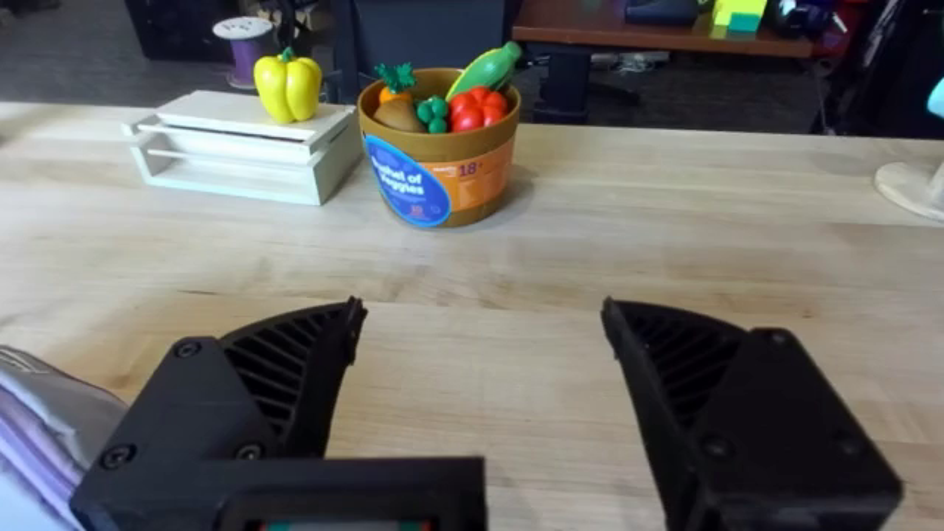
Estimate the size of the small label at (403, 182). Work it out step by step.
Real size ≈ 8.9 cm
Edge pixels: (364, 144), (442, 221)
Size in the image = √((442 − 364)² + (221 − 144)²) = 110 px
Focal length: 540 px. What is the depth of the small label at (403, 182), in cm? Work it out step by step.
Distance = focal length × real size ÷ size in the image = 540 × 8.9 ÷ 110 = 43.7 cm
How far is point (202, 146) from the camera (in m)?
0.522
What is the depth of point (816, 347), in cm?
37.1
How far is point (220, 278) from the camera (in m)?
0.425
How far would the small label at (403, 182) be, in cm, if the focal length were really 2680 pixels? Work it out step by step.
Distance = focal length × real size ÷ size in the image = 2680 × 8.9 ÷ 110 = 216.8 cm
